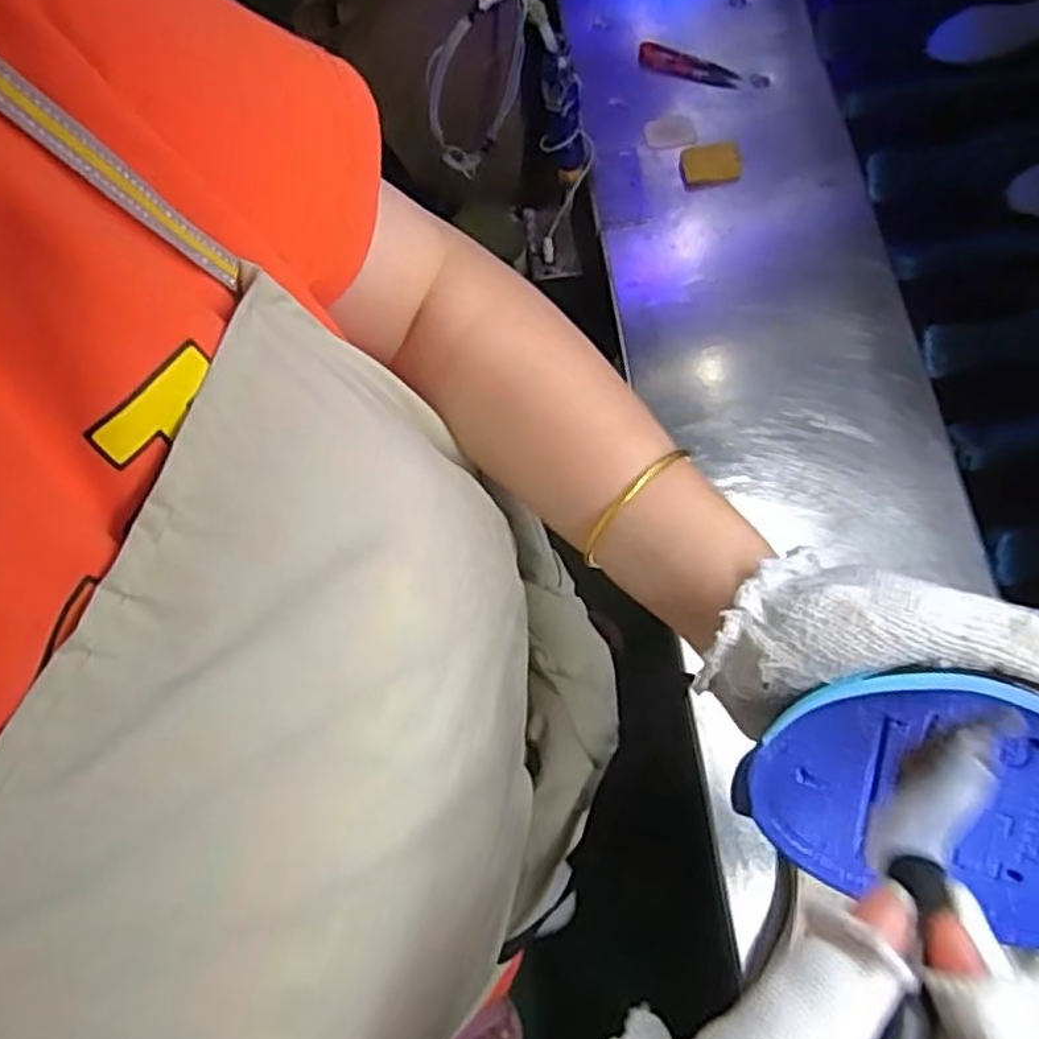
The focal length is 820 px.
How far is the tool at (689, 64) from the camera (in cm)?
79.3
